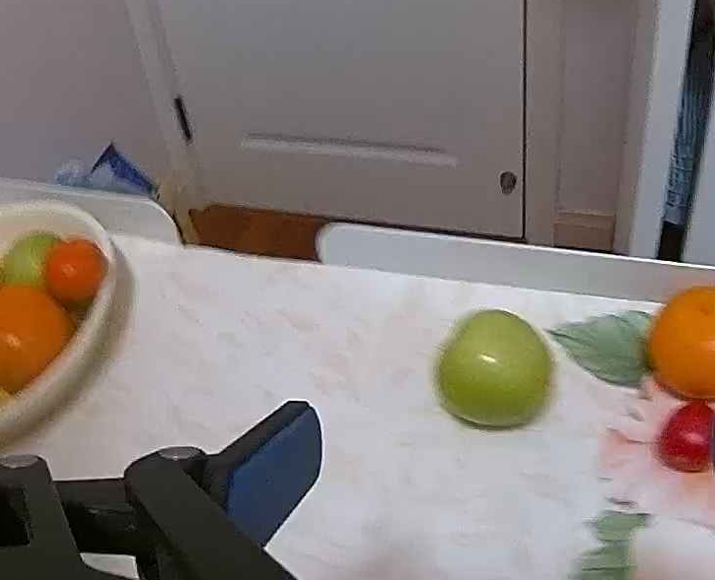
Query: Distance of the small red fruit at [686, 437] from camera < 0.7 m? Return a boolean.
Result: True
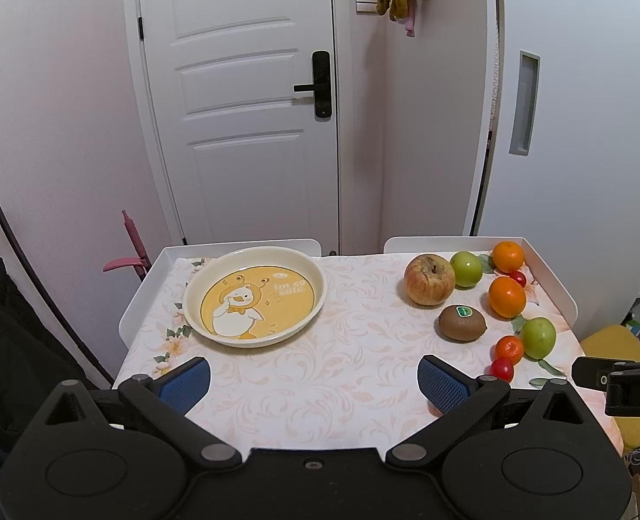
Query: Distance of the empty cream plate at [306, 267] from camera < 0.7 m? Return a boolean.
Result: True
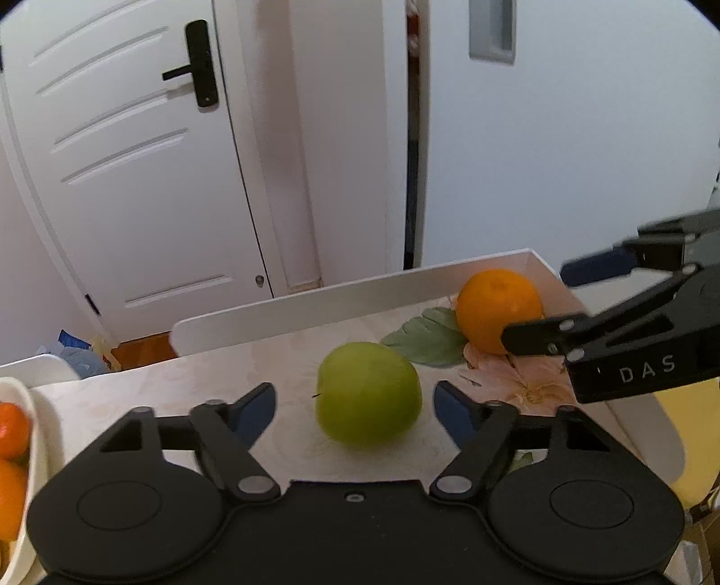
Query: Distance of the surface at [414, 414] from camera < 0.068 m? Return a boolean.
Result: False
